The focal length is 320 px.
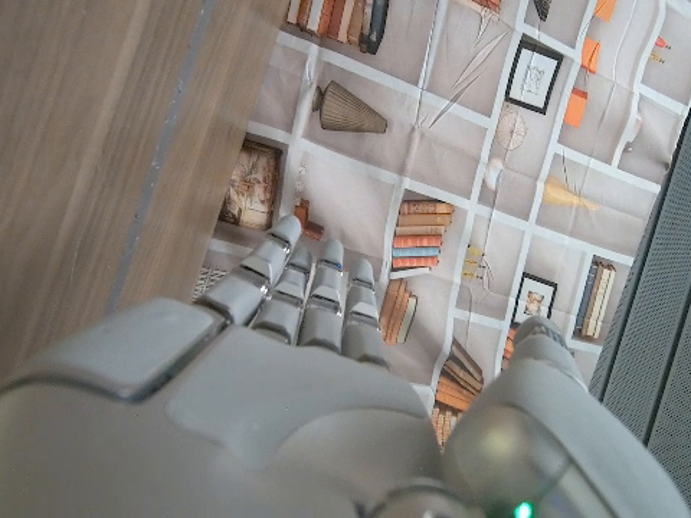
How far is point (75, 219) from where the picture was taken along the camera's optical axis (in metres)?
0.208

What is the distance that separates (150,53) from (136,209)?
110mm

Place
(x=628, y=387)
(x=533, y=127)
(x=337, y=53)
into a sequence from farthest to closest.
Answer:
(x=628, y=387)
(x=533, y=127)
(x=337, y=53)

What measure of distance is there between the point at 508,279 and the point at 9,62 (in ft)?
2.325

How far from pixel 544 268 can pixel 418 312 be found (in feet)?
0.978

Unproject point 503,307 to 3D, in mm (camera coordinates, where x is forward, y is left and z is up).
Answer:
(653, -335, -95)

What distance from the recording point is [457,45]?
59.0 cm

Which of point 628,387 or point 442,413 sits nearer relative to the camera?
point 442,413

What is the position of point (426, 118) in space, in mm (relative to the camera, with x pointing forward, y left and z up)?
(596, -153, 241)

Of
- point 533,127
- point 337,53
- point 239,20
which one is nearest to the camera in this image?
point 239,20

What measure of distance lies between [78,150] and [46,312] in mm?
96

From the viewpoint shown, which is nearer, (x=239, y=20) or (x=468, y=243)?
(x=239, y=20)

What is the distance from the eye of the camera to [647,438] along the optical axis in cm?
107.6

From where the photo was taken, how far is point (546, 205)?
647 mm

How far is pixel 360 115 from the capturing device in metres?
0.579

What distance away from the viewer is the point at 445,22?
584 millimetres

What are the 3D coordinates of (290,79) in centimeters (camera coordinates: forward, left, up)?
(55.6, 9.2, 27.9)

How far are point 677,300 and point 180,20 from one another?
1649 millimetres

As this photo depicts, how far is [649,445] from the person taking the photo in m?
1.066

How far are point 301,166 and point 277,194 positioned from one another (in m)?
0.062

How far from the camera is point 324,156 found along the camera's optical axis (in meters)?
0.571

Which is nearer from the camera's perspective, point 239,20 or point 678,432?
point 239,20

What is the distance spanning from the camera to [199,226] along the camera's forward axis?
1.508 ft
